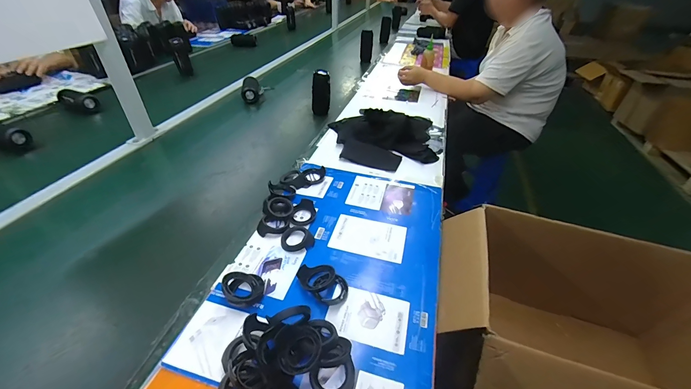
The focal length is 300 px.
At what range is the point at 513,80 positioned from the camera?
3.809 ft

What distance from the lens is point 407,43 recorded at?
2074 mm

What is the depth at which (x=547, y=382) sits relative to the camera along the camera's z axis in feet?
1.660

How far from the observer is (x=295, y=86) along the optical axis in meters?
1.337

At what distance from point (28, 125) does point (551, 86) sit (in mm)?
2043

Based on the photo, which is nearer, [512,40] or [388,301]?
[388,301]

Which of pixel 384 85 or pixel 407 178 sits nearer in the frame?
pixel 407 178

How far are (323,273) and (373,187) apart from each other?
0.985 ft

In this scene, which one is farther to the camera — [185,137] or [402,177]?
[185,137]

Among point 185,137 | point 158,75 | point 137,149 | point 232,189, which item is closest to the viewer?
point 232,189

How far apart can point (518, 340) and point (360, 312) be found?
2.243 feet

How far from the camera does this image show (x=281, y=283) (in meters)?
0.529

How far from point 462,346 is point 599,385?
23.1 cm

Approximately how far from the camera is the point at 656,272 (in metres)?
0.716

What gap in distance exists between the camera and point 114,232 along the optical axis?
2.561 ft

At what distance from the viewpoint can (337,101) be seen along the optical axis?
1.250 m

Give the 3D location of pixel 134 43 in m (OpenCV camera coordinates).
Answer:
(-1.030, -0.736, 1.455)

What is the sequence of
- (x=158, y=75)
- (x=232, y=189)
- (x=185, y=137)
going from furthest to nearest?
(x=158, y=75) → (x=185, y=137) → (x=232, y=189)

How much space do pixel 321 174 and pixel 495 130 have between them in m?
1.044

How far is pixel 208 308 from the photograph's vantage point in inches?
19.25

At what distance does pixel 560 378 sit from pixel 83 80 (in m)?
1.965

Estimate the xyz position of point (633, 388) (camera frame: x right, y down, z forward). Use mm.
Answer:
(456, 308, 474)

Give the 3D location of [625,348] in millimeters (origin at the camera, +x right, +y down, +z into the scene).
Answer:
(784, 432, 835)
